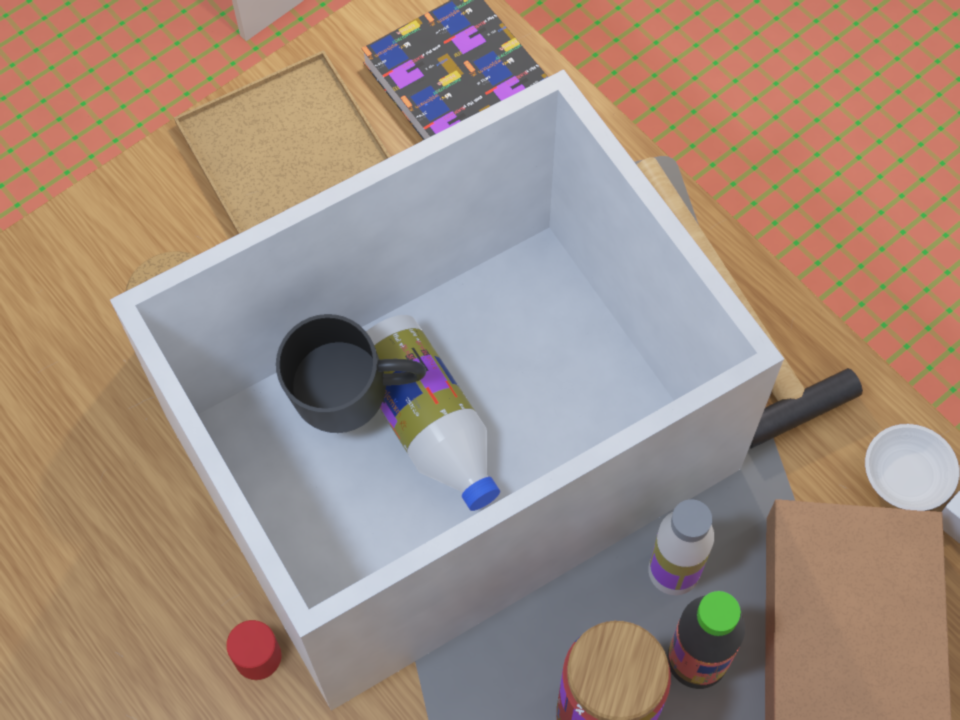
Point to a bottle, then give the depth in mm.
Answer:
(682, 548), 1192 mm

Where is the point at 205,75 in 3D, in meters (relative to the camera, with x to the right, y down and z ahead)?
(-0.396, -0.410, 2.240)

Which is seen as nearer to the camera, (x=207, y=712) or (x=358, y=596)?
(x=358, y=596)

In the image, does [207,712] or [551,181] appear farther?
[551,181]

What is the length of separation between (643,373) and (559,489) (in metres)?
0.298

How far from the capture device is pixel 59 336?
1.393m

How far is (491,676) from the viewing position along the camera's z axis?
4.120 feet

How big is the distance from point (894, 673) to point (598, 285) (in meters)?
0.419

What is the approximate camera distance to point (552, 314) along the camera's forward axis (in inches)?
54.84

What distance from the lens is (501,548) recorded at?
1.134 m

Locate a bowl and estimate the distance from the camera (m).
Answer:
(912, 467), 1.329 m

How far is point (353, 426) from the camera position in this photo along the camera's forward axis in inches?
50.31

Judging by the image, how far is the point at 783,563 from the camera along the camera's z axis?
4.083ft

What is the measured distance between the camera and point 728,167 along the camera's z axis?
216.6 centimetres

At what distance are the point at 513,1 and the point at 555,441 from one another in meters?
1.126

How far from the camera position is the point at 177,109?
221.5 cm

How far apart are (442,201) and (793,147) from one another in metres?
1.028

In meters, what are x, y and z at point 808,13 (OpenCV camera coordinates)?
(0.482, -0.509, 2.279)

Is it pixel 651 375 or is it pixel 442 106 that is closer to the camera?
pixel 651 375
